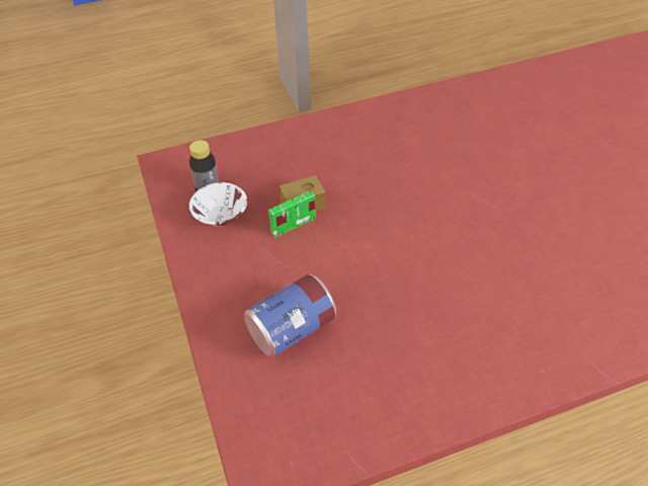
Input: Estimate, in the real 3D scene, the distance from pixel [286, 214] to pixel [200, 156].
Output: 17 cm
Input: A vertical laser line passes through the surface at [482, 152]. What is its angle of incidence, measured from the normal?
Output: 0 deg
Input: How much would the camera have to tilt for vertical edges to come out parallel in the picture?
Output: 49 deg
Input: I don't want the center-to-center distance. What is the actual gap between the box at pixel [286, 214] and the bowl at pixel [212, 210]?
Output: 5 cm
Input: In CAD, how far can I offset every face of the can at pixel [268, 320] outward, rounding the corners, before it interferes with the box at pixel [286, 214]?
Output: 13 cm
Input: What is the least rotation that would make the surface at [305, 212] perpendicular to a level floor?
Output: 0 deg
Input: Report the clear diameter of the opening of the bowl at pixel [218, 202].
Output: 8 cm
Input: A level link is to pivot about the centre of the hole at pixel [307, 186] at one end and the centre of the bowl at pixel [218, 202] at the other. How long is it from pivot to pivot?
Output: 15 cm
